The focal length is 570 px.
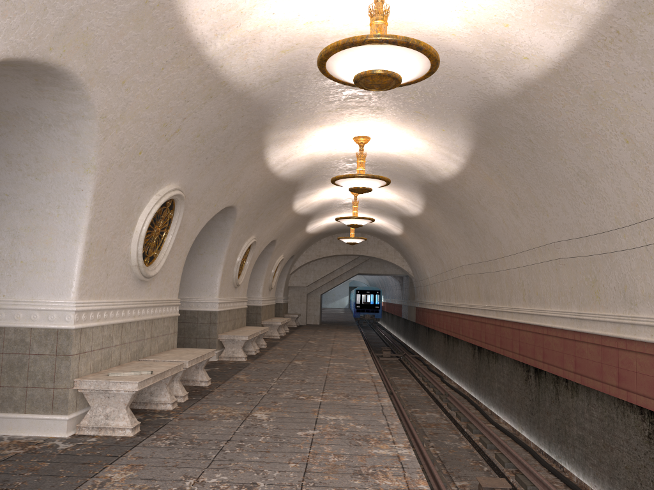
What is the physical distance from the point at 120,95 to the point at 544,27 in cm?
360

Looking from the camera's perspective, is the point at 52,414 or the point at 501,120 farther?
the point at 501,120

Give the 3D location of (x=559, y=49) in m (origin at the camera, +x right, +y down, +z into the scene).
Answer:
(2.04, -1.72, 4.97)

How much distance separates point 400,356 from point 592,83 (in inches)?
741

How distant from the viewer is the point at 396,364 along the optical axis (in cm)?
2103

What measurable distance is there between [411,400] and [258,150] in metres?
8.07

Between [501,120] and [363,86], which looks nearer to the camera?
[363,86]

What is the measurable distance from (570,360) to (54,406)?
6330 millimetres

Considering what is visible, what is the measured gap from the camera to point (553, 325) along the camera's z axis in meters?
8.31

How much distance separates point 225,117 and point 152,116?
1390 mm

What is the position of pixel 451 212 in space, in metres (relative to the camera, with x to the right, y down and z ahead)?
(2.69, -0.69, 12.19)

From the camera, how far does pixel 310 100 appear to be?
293 inches

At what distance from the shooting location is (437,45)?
5.84 metres

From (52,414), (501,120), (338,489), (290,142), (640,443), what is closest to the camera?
(338,489)

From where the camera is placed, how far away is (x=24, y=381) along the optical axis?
5187mm

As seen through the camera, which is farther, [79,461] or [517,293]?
[517,293]

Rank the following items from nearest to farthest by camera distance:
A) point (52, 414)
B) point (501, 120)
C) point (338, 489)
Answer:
point (338, 489) < point (52, 414) < point (501, 120)

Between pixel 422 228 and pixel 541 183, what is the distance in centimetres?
850

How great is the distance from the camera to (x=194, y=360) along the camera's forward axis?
23.6 feet

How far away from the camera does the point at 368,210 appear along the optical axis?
57.0ft

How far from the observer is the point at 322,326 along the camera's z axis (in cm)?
2408

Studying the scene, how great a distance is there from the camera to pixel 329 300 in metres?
61.3

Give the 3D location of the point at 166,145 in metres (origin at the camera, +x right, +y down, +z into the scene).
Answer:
(-1.71, -1.06, 6.02)
